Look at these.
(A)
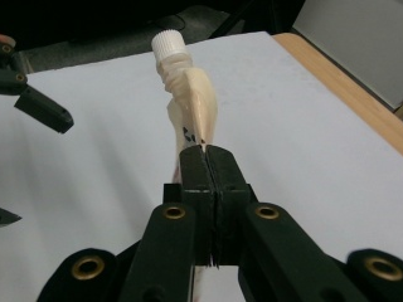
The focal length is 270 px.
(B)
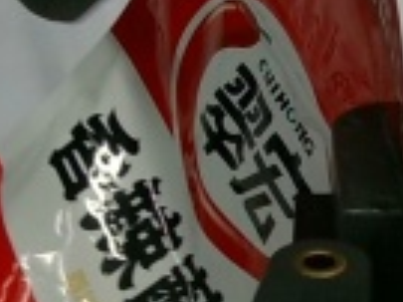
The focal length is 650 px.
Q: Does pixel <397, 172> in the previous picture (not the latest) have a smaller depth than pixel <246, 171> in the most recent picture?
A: No.
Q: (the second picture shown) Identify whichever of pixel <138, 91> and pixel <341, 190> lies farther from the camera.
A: pixel <138, 91>
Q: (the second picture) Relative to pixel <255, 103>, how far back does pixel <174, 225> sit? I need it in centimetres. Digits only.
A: 3.2
